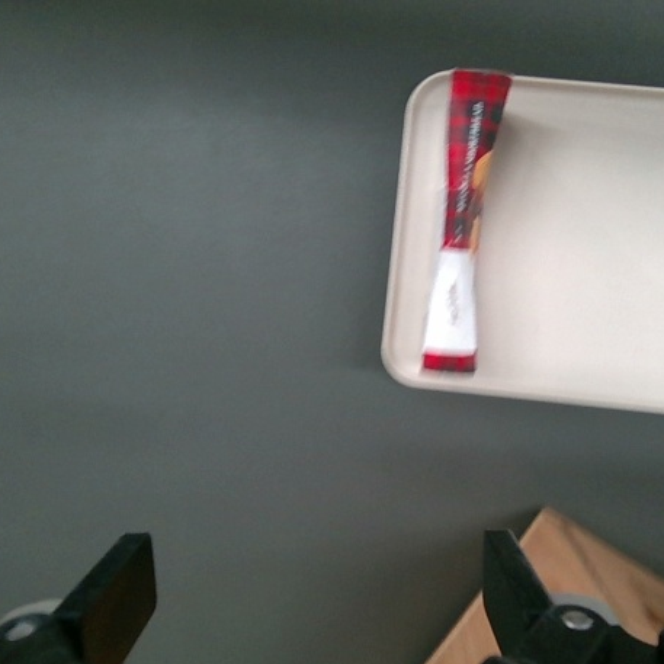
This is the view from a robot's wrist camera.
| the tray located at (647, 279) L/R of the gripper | Right |
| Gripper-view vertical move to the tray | Up |
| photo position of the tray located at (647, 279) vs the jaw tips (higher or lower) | Higher |
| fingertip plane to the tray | 334 millimetres |
